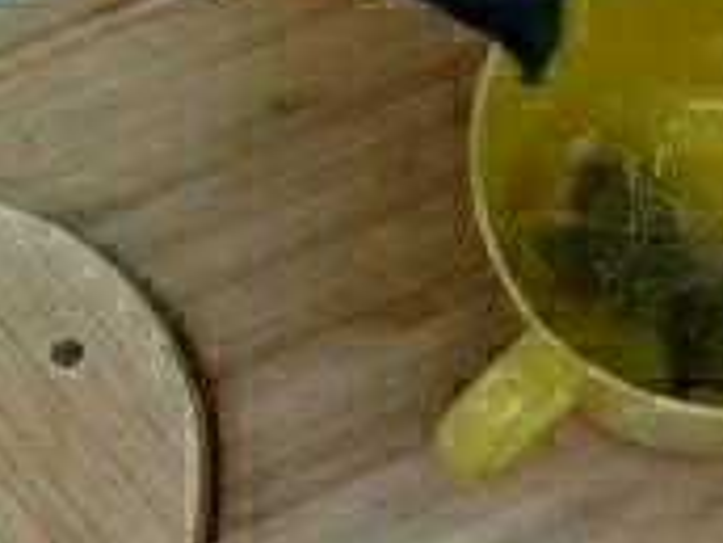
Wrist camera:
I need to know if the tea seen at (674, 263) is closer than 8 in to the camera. nope
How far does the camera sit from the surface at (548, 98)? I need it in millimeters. ~300 mm
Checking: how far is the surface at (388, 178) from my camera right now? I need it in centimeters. ~34 cm
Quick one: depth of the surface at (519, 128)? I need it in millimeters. ~292 mm
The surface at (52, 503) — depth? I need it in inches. ~12 in
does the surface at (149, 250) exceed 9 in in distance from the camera yep
